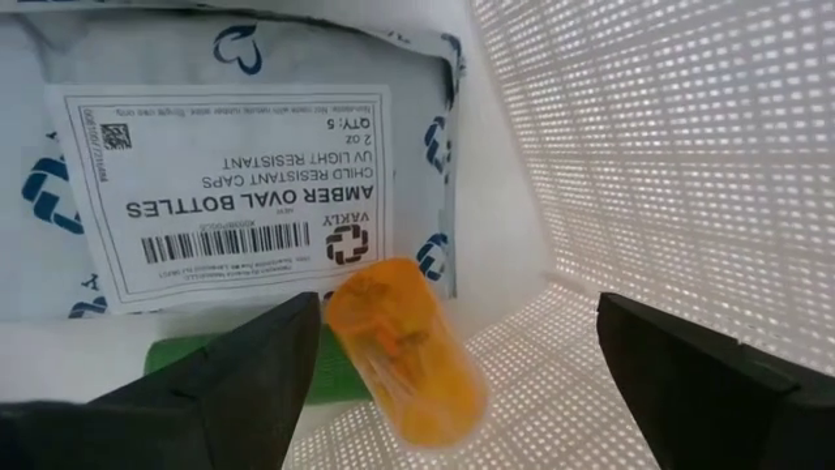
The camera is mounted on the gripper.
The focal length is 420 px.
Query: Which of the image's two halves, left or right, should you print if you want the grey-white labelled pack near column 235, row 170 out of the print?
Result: right
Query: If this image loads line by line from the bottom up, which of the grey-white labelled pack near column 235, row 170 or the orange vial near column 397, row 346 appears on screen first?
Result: the orange vial
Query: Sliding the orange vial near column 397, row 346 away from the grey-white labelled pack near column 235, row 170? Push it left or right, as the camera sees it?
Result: right
